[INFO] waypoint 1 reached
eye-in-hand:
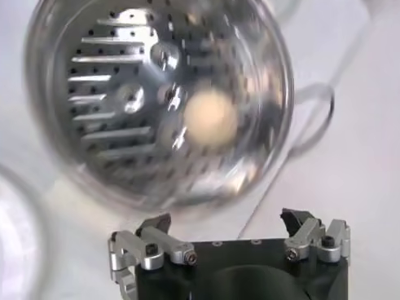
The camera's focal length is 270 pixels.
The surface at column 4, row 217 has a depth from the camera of 0.415 meters.
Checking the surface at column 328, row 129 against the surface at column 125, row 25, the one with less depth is the surface at column 125, row 25.
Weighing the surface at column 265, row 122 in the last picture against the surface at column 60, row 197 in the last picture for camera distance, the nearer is the surface at column 265, row 122 in the last picture.
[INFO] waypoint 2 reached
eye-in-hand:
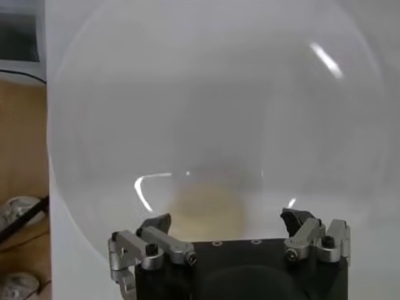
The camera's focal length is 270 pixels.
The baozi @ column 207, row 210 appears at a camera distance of 0.276 meters.
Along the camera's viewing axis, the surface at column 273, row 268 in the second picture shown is 0.135 meters out.
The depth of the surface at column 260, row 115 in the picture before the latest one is 0.343 meters.
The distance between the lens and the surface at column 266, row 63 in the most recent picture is 0.262 meters.
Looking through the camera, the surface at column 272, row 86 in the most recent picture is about 0.265 meters away.
